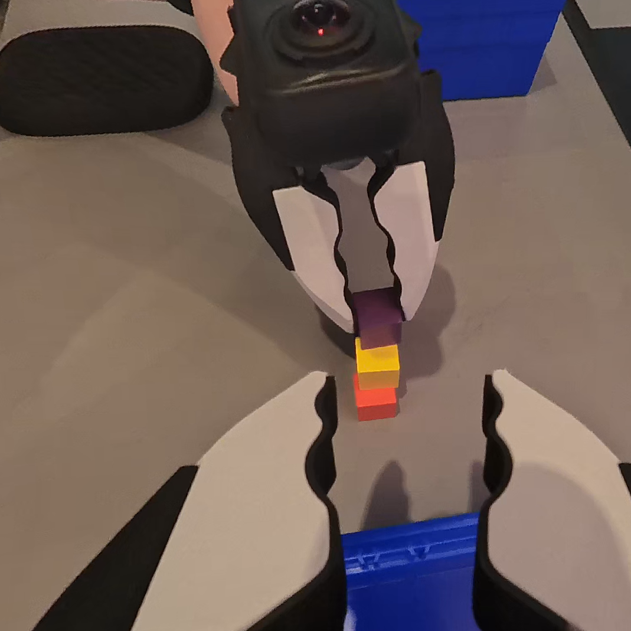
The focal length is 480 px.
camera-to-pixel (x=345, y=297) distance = 264 millimeters
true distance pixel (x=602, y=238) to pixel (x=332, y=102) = 341 millimeters
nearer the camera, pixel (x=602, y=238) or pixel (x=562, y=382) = pixel (x=562, y=382)
